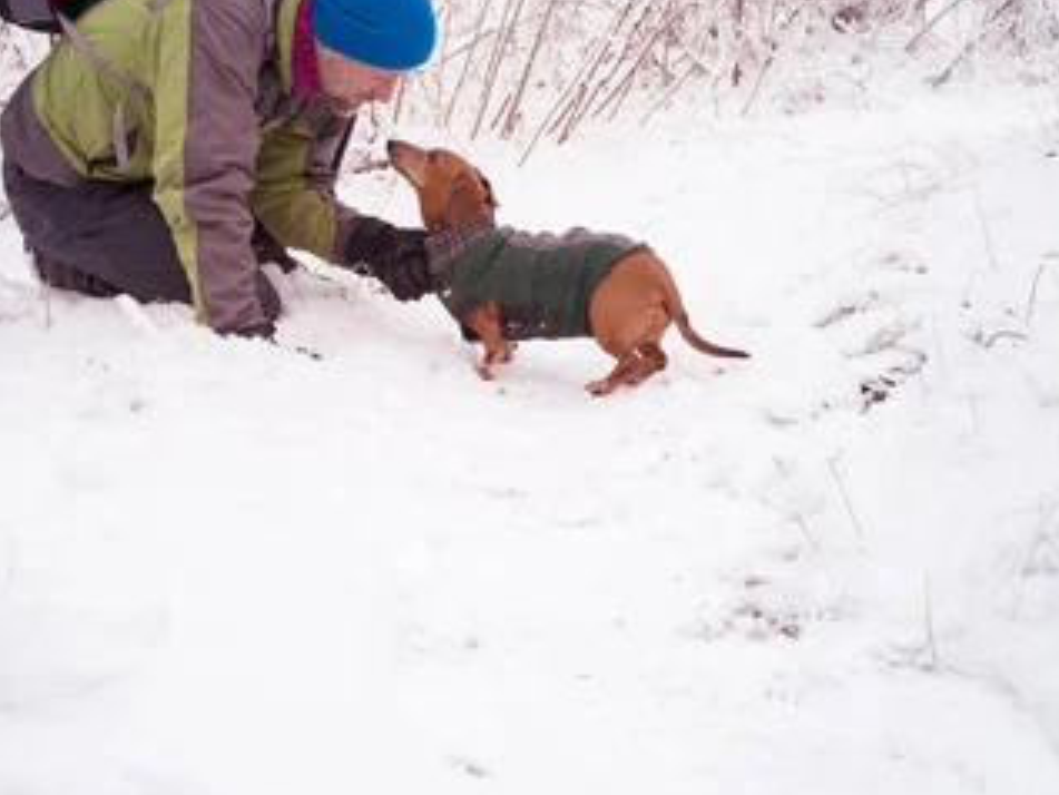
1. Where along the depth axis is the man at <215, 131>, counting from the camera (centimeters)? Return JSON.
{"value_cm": 206.2}
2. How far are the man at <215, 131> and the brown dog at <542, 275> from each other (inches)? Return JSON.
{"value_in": 23.6}
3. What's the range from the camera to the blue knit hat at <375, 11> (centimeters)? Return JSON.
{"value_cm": 206.9}
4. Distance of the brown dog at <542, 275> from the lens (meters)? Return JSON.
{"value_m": 2.193}
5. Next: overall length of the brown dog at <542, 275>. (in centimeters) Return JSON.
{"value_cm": 71.1}
